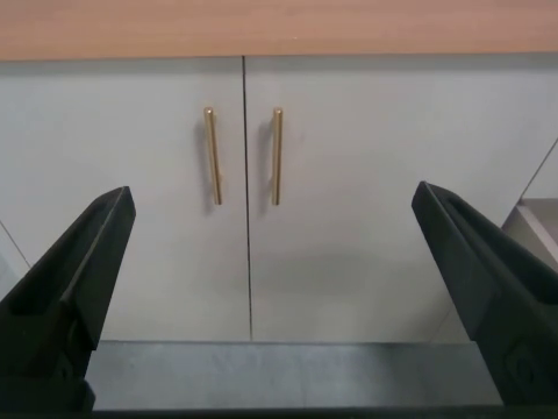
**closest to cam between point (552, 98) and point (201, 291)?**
point (552, 98)

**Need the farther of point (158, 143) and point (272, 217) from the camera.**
point (272, 217)

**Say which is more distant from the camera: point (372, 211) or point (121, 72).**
point (372, 211)

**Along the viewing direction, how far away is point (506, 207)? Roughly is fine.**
54cm

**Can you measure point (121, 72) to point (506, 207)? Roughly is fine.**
51cm

